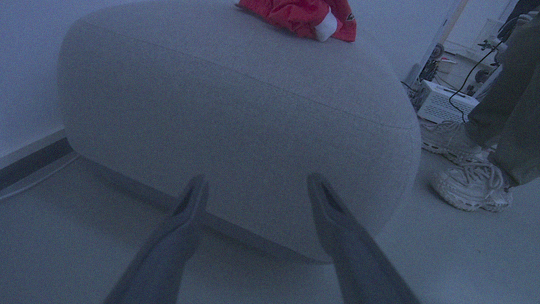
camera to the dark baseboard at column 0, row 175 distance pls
0.437m
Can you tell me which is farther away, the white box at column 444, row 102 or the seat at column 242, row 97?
the white box
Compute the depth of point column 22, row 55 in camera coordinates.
0.415m
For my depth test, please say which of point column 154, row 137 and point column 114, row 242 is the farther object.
point column 114, row 242
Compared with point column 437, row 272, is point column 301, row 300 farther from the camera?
no
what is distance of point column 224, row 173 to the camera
0.341m
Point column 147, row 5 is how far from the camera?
0.385m
